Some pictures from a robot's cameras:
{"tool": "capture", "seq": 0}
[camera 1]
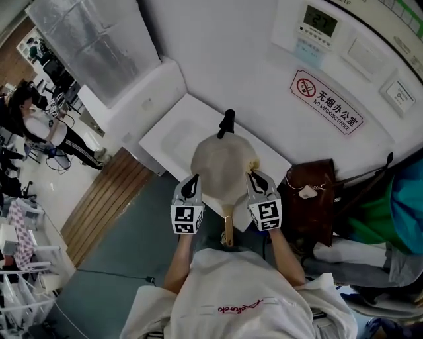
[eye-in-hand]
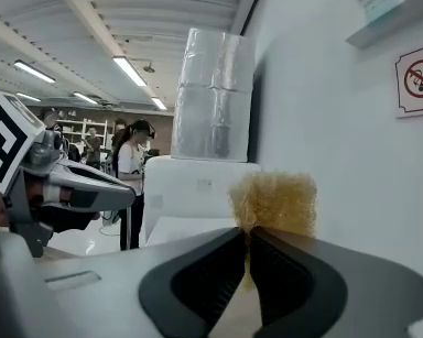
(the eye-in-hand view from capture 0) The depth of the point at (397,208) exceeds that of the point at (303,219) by 55 millimetres.
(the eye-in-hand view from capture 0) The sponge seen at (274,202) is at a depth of 109 millimetres.
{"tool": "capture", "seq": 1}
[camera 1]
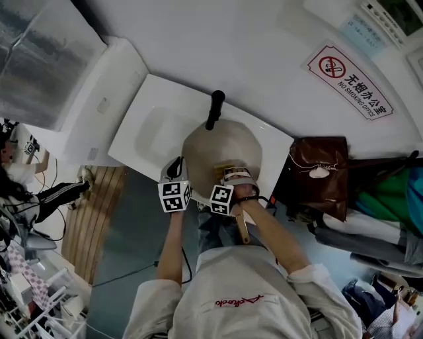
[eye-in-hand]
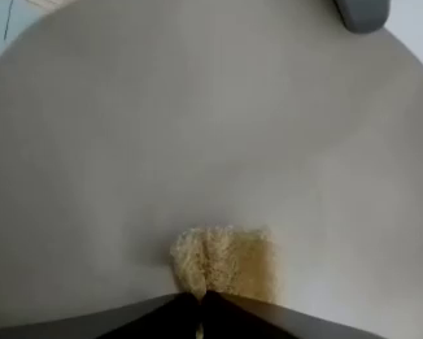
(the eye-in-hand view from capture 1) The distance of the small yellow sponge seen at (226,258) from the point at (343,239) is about 73 millimetres.
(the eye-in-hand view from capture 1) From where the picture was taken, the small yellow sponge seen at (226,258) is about 105 millimetres away.
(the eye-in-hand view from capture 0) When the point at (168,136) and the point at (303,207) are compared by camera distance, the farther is the point at (168,136).
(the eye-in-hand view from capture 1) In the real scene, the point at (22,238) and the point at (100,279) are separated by 51 millimetres, point to point.
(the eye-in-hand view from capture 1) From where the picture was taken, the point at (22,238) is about 77 millimetres away.
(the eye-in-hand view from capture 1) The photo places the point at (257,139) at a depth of 101 millimetres.
